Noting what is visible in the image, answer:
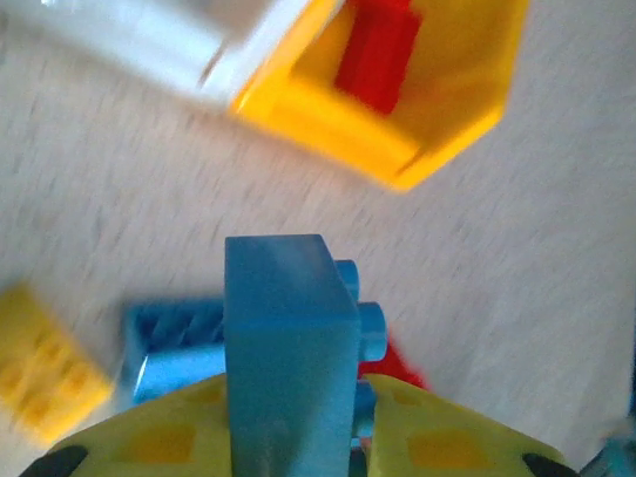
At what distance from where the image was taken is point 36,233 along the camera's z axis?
17.8 cm

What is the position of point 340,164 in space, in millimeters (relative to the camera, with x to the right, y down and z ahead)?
(13, -44, 273)

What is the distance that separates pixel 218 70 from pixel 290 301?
0.439ft

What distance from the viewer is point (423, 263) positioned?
0.330 m

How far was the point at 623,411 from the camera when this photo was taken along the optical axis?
624mm

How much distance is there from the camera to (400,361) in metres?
0.289

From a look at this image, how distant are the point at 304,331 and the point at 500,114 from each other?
20.5 cm

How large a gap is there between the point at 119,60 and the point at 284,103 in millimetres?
69

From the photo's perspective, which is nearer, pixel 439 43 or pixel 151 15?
pixel 151 15

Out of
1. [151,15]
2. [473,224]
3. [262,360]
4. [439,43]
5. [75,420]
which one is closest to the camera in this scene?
[262,360]

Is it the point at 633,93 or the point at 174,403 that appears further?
the point at 633,93

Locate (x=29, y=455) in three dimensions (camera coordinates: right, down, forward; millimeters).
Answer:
(-121, 91, 185)

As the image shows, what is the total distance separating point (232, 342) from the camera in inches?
2.50

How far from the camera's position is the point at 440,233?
33.9cm

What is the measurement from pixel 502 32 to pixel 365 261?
0.487ft

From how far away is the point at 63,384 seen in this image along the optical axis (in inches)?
6.75

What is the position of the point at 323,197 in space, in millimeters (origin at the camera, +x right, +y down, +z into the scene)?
(3, -24, 267)

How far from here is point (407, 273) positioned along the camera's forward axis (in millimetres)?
321

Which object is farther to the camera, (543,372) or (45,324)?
(543,372)

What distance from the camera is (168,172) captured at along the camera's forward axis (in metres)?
0.209

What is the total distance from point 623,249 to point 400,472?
61.6 cm

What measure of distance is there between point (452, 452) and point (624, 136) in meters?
0.582

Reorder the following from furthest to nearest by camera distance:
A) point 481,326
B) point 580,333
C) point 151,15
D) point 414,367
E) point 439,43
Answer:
point 580,333
point 481,326
point 414,367
point 439,43
point 151,15
